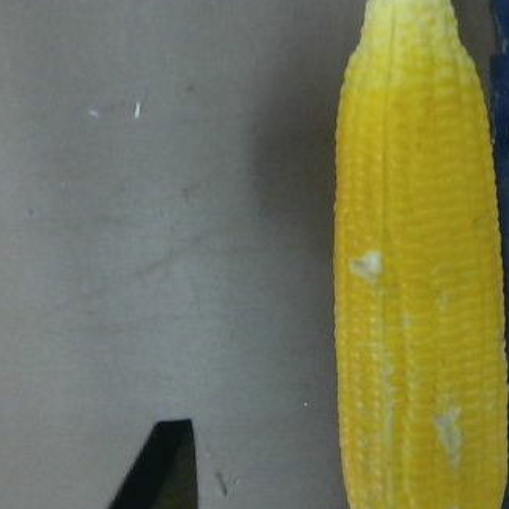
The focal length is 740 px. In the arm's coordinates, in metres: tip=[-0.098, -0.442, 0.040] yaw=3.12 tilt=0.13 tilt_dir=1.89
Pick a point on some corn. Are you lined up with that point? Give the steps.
Corn: pixel (417, 233)
Going straight down, the gripper lands at: (398, 359)
Gap right in the picture ~ 0.005 m
Gap up in the picture ~ 0.034 m
Picture right, in the arm's axes = (cos(yaw), sin(yaw)) = (cos(3.12), sin(3.12)) = (-1.000, 0.022)
Picture up, in the arm's axes = (-sin(yaw), cos(yaw)) = (-0.022, -1.000)
Move = gap right * picture right + gap up * picture up = 0.005 * (-1.000, 0.022) + 0.034 * (-0.022, -1.000) = (-0.006, -0.034) m
Target = tip + move = (-0.098, -0.442) + (-0.006, -0.034) = (-0.104, -0.476) m
Length of the move = sqrt((-0.006)**2 + (-0.034)**2) = 0.035 m
Lined up (within 0.02 m)? 0.035 >= 0.02, so no
